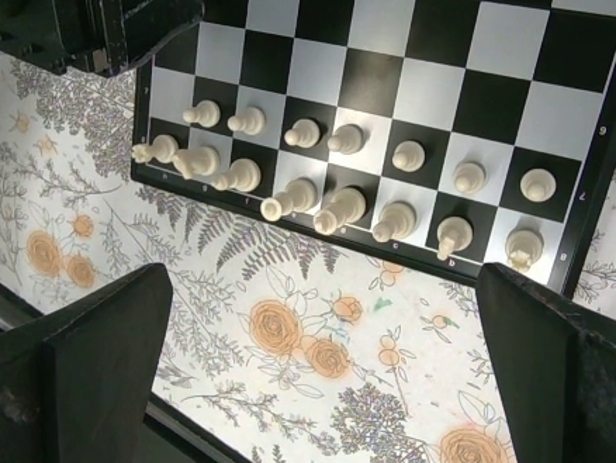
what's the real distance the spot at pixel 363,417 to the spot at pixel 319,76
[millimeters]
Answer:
~218 mm
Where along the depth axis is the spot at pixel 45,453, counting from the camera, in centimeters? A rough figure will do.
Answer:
Roughly 9 cm.
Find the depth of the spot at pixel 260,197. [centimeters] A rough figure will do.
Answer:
Roughly 33 cm from the viewpoint.
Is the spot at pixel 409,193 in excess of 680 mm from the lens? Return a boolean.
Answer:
False
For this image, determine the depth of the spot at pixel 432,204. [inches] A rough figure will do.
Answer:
Roughly 11 in.
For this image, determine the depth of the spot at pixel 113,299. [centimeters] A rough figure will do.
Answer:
That's 12 cm.
